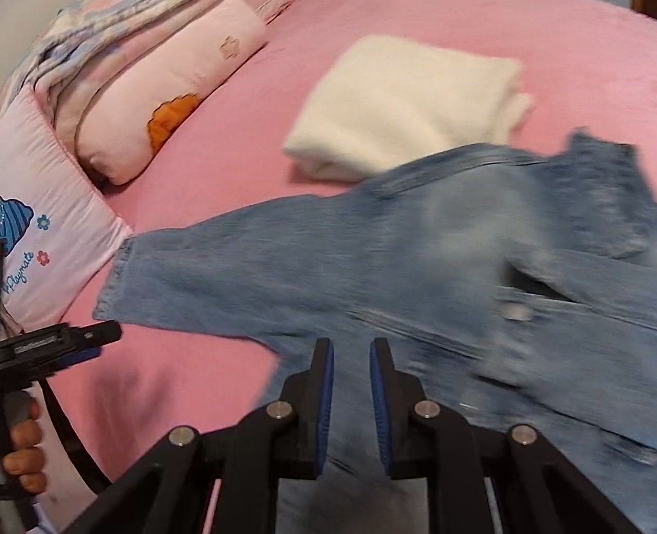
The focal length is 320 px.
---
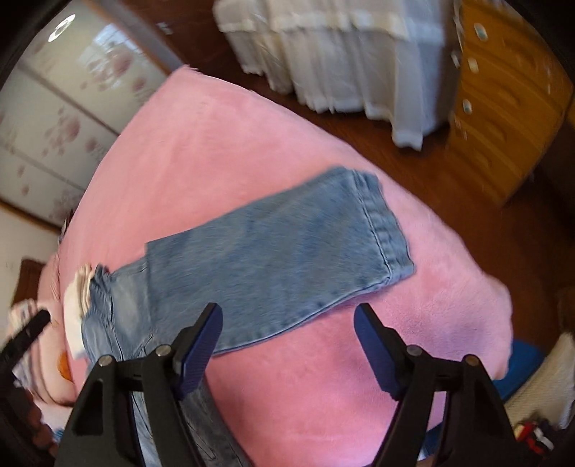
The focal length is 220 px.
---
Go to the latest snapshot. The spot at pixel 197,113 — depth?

It's roughly 49.9 cm from the lens.

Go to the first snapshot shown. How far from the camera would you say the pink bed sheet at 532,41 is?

It's roughly 45.5 cm from the lens.

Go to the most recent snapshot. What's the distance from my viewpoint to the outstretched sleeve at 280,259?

That's 25.9 cm.

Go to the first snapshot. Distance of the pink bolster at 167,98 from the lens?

The pink bolster at 167,98 sits about 58.3 cm away.

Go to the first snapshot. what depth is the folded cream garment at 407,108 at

About 35.6 cm.

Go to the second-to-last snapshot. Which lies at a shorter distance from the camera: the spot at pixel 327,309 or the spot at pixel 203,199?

The spot at pixel 327,309 sits closer.

